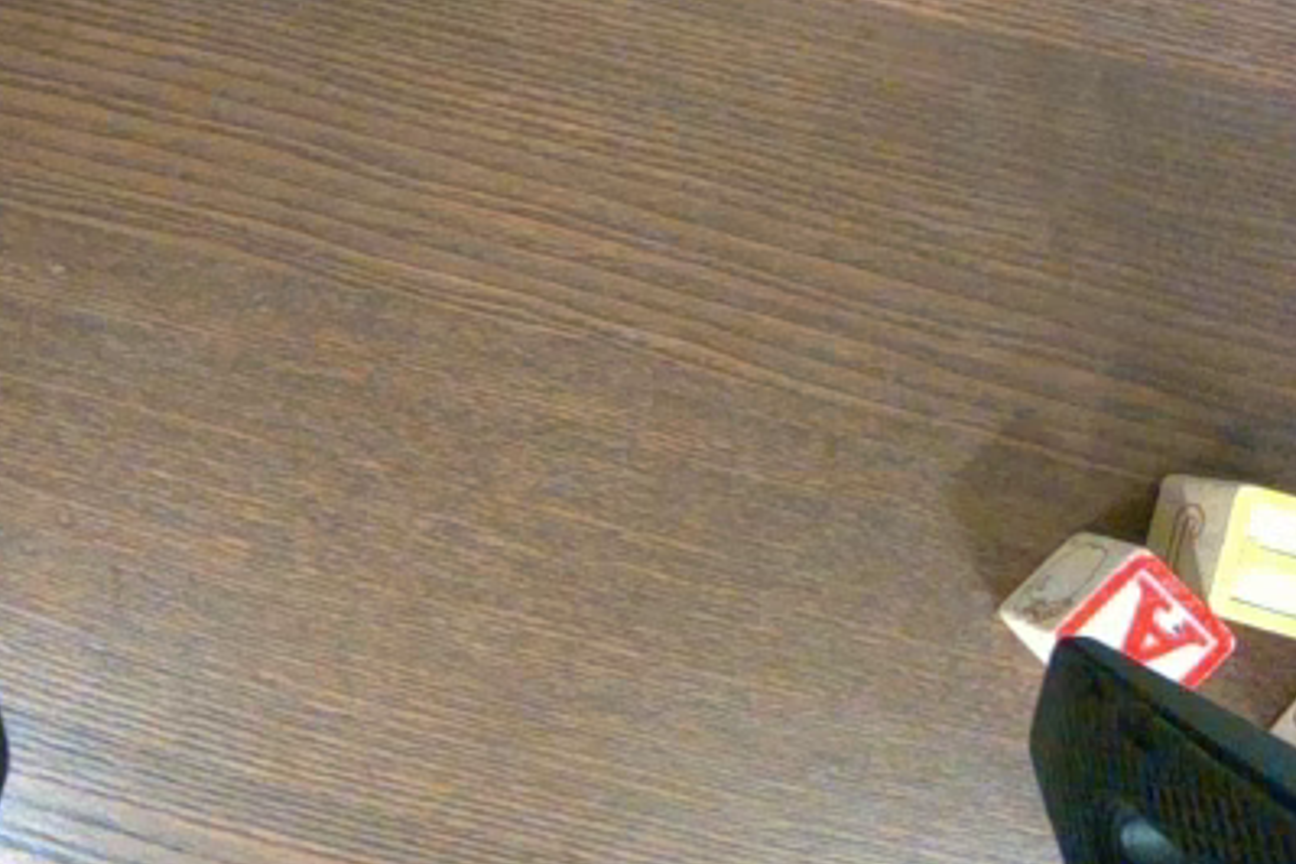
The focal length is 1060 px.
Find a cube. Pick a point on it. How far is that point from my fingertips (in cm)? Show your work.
Where the fingertips would meet: at (514, 705), depth ≈ 9.5 cm
Cube: at (1261, 550), depth ≈ 23.2 cm
Ahead = object depth − fingertip depth = 23.2 − 9.5 = 13.7 cm
Right of the fingertips ≈ 16.5 cm
Down from the fingertips ≈ 1.5 cm
Distance = √(ahead² + right² + down²) = √(13.7² + 16.5² + 1.5²) = 21.5 cm
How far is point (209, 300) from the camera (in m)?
0.280
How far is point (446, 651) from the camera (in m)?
0.270
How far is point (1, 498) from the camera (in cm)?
27.8
